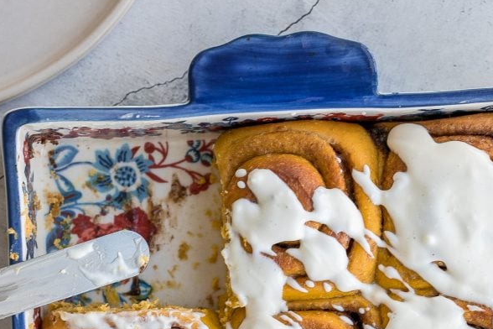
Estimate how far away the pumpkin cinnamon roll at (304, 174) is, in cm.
72.3
